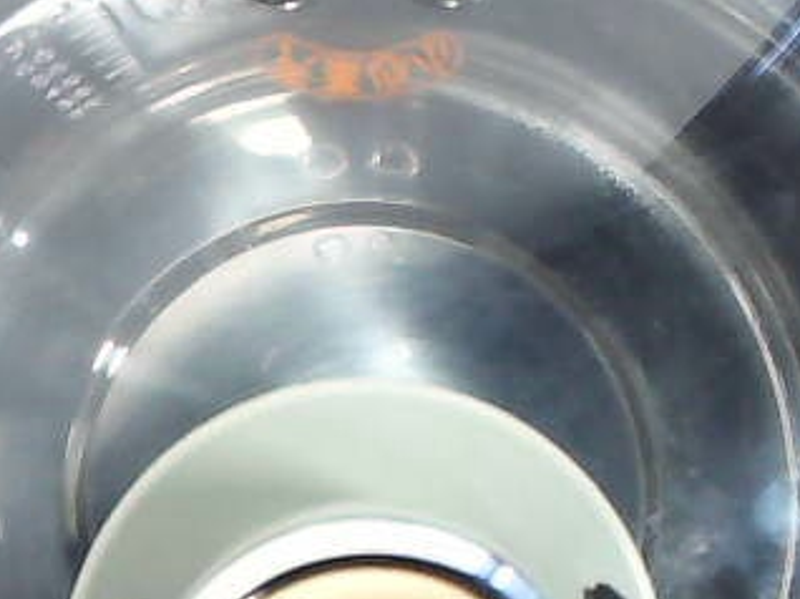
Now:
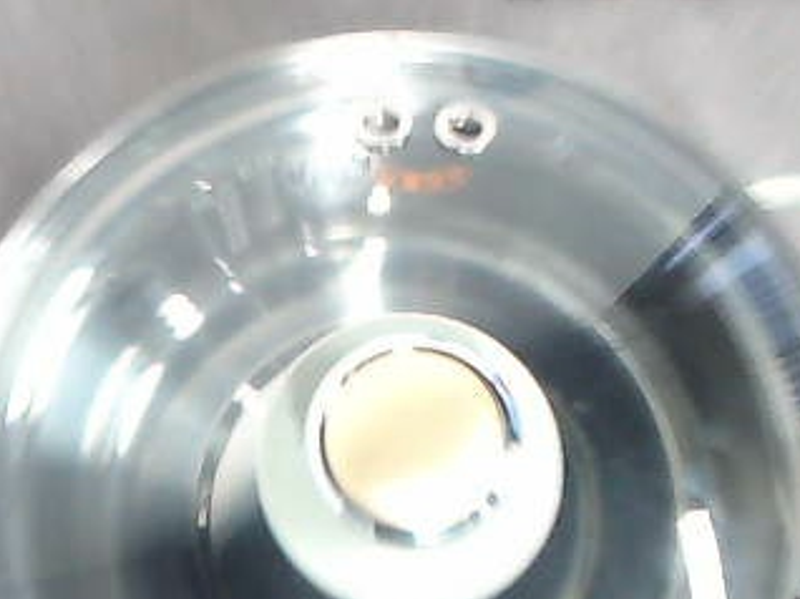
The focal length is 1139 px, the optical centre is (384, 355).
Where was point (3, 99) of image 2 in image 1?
out of view
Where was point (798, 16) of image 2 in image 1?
out of view
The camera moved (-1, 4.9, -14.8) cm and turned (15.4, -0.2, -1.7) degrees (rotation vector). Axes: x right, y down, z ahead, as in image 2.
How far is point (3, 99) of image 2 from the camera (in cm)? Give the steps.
Match in image 1: out of view, so can't triangulate
Depth ≈ 47.5 cm
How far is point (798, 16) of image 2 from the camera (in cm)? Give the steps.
Match in image 1: out of view, so can't triangulate
Depth ≈ 48.8 cm
